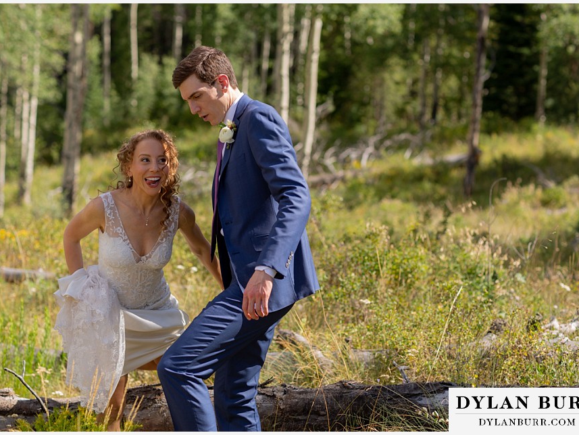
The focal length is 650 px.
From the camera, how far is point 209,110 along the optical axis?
117 inches

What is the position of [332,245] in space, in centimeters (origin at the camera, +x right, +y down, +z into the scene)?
(37, 23, 553)

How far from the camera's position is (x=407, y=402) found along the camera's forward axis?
3432 mm

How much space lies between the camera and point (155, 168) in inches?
132

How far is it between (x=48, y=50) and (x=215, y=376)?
73.6ft

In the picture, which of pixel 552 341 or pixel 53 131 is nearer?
pixel 552 341

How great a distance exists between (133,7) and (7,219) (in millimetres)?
24692

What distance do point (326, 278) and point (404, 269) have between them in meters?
0.62

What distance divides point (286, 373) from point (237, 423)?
1.09 m

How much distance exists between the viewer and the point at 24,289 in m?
6.30

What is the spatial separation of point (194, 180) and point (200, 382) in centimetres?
1549

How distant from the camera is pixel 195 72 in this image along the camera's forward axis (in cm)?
285

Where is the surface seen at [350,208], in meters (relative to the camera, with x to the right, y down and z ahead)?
(1.48, -0.23, 15.69)

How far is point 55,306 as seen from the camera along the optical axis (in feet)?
19.4

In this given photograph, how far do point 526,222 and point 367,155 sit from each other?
9.74 m

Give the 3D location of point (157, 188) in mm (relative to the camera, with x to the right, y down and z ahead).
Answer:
(-689, -151, 3385)

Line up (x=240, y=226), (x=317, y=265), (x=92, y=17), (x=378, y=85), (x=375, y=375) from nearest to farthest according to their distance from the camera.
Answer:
(x=240, y=226) < (x=375, y=375) < (x=317, y=265) < (x=92, y=17) < (x=378, y=85)

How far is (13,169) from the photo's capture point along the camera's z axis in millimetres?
27933

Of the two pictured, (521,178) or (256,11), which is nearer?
(521,178)

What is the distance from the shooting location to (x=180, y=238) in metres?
7.07

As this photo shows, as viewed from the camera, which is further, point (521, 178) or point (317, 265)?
point (521, 178)

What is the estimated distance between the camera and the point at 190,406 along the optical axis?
2.76 m

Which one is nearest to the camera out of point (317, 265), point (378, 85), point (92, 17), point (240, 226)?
point (240, 226)
